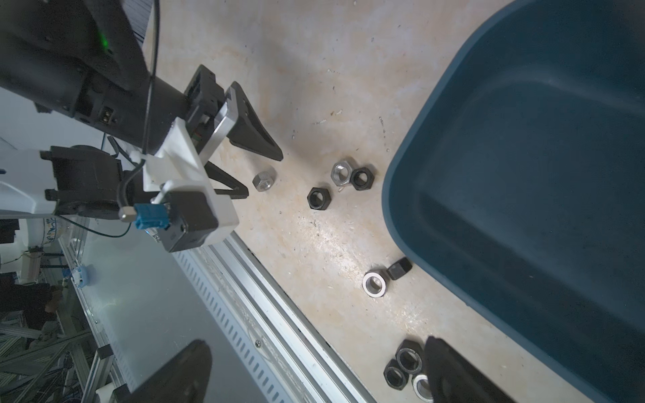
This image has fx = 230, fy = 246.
> Guess how far the box located at (524, 174) is from the lens. Answer in inches.
approx. 7 in
> Is point (246, 377) farther from the camera than point (377, 180)? (Y/N)
Y
> If I drew a straight line from point (212, 218) to the box located at (524, 174), how long would it be? Answer in inches.
approx. 9 in
